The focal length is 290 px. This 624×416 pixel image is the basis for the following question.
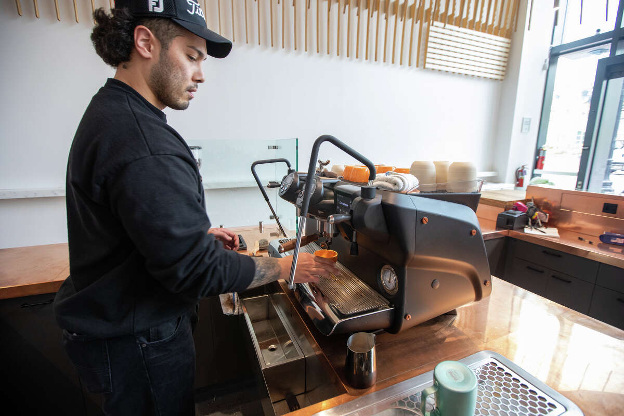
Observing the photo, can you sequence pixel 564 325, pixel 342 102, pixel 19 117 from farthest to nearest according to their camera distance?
pixel 342 102 > pixel 19 117 > pixel 564 325

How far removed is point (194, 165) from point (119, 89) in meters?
0.26

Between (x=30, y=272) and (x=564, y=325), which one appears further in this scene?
(x=30, y=272)

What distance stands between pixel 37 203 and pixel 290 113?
1.92 metres

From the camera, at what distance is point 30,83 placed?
6.09 ft

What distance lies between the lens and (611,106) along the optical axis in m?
3.09

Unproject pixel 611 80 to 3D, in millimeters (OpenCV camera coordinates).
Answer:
(3098, -1319, 3047)

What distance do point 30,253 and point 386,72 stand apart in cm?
308

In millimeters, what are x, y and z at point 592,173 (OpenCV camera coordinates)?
(3144, -382, 3311)

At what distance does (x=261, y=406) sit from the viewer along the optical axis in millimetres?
1673

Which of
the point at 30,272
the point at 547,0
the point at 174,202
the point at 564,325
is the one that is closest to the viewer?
the point at 174,202

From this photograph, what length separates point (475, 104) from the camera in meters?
3.40

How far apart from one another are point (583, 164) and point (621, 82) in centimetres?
85

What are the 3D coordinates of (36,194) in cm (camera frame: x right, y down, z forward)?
(-178, -9, 191)

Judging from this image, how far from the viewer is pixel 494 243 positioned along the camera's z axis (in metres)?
2.30

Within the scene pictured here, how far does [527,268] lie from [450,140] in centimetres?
165

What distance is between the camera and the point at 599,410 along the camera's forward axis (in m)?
0.65

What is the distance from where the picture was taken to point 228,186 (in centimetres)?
230

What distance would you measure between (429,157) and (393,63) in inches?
42.4

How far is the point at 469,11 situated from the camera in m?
3.08

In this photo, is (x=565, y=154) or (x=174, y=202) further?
(x=565, y=154)

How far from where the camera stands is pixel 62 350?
4.80ft

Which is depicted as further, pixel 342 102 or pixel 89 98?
pixel 342 102
